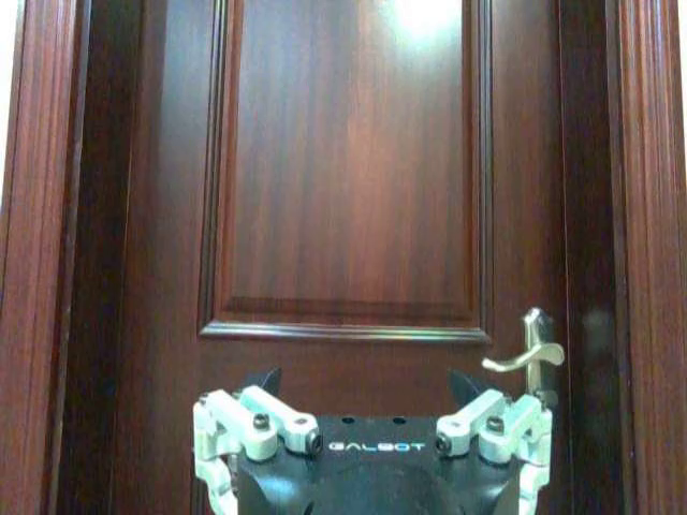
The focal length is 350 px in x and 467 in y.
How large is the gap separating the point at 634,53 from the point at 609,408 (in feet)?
1.18

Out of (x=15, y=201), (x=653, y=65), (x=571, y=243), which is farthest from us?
(x=571, y=243)

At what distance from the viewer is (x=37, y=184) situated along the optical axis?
1.352 feet

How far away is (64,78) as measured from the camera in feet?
1.39

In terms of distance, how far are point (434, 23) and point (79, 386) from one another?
2.147ft

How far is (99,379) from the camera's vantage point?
0.47 m

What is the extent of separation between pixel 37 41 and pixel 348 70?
1.336 ft

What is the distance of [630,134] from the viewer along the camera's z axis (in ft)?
1.49

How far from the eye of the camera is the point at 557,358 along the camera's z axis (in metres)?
0.49

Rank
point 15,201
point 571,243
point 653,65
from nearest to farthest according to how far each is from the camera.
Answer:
point 15,201
point 653,65
point 571,243

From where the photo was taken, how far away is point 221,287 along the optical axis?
52.6 cm

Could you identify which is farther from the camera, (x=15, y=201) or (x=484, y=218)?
(x=484, y=218)

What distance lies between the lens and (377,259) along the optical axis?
541mm

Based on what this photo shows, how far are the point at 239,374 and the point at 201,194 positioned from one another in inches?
8.48

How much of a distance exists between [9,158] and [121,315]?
19.4 cm

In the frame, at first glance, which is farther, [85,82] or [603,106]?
[603,106]

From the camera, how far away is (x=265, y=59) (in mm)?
557

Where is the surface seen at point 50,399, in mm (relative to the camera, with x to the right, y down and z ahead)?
(-350, 122, 404)

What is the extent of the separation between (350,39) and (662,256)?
1.632 ft

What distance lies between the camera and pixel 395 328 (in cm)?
53.3

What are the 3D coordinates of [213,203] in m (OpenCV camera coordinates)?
(-0.209, -0.068, 0.534)

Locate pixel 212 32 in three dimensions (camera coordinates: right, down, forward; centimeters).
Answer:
(-22.0, -27.6, 55.5)

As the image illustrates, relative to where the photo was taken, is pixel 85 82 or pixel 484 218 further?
pixel 484 218
